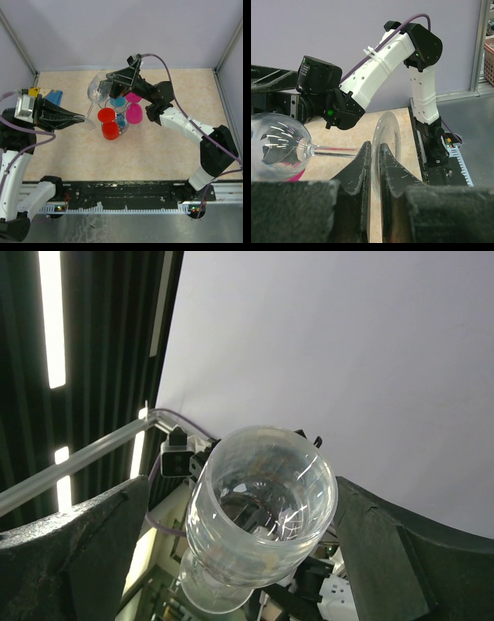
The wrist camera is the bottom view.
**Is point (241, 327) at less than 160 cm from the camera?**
Yes

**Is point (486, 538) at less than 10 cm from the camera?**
Yes

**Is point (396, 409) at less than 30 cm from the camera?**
No

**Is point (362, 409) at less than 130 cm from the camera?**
Yes

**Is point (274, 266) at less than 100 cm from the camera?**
Yes

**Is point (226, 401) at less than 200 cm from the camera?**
Yes

